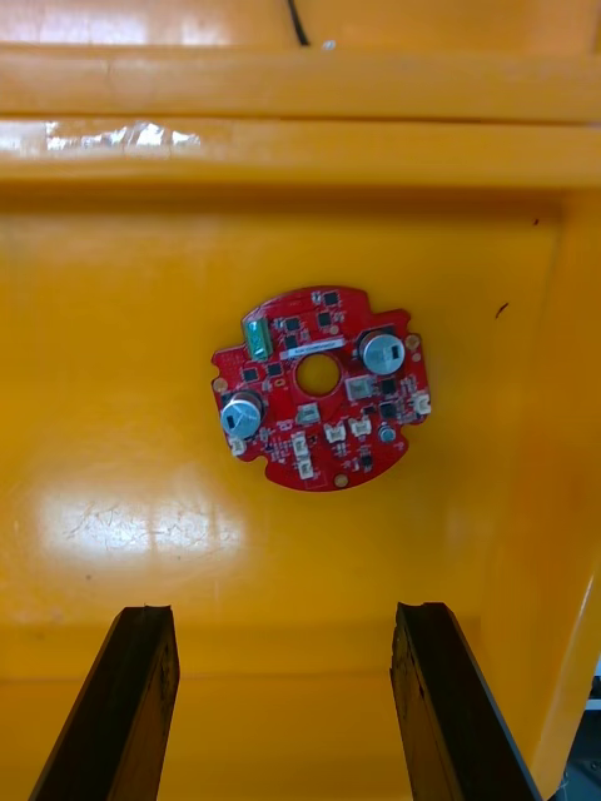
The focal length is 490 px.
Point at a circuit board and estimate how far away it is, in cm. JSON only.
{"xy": [382, 379], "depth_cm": 21.1}
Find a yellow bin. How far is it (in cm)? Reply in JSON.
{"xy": [134, 215], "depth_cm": 19.2}
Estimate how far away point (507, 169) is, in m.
0.130
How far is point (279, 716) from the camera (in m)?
0.268
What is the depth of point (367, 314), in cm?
20.6
